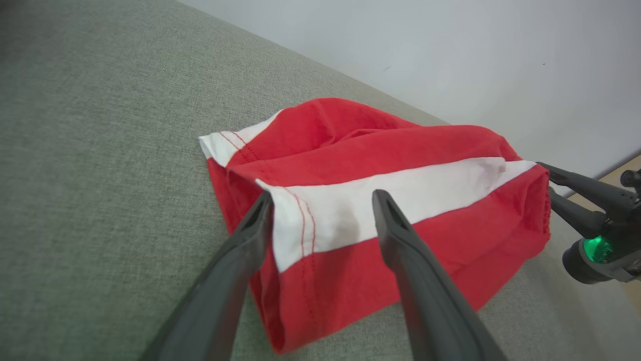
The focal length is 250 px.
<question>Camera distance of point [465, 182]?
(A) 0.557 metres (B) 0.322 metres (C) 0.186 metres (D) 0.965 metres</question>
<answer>(C)</answer>
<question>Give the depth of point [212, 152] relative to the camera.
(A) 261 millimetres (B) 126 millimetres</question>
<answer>(B)</answer>
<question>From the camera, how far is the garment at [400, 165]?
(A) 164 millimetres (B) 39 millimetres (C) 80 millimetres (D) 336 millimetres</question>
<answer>(A)</answer>
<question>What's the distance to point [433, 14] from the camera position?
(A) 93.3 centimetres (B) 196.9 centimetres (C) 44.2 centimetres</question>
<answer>(C)</answer>
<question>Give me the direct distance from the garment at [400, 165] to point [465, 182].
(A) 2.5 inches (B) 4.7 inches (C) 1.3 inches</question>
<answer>(A)</answer>
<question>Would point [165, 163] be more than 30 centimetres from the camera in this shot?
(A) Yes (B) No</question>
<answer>(B)</answer>
